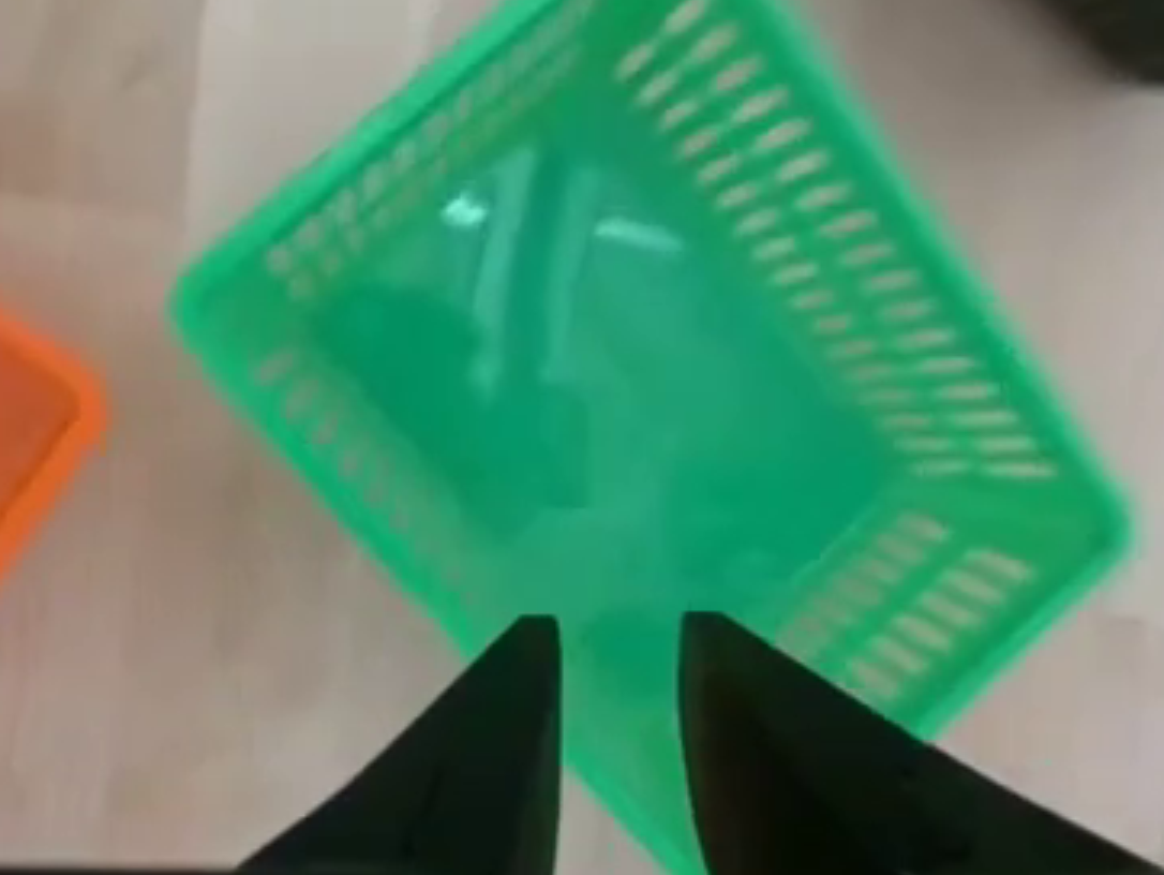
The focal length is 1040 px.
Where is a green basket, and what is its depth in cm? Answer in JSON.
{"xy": [599, 329], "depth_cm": 22.7}
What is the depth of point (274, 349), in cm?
19.7
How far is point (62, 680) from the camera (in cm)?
21.9
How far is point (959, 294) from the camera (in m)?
0.181
